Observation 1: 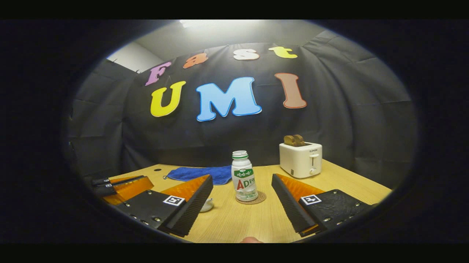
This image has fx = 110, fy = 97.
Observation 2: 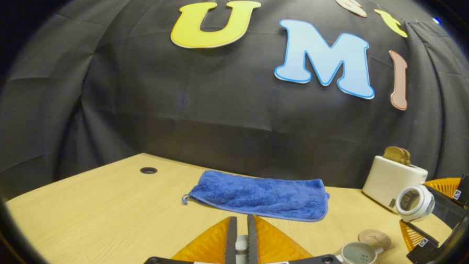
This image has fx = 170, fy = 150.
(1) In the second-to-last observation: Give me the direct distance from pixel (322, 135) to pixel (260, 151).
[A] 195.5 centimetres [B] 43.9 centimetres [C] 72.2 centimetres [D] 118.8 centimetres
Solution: B
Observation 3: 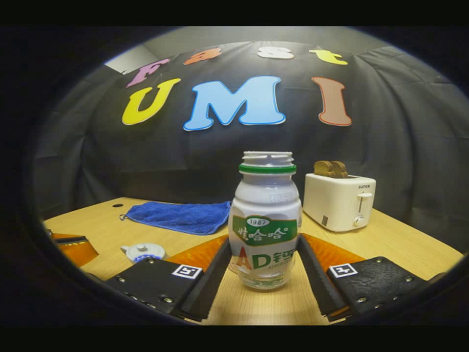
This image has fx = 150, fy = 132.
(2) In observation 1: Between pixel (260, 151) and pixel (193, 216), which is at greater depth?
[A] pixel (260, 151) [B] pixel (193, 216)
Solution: A
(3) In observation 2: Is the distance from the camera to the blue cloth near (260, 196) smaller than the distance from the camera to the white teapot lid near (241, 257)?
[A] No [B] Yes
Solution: A
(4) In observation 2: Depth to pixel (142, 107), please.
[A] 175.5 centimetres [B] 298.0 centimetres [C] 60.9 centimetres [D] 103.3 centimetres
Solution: C
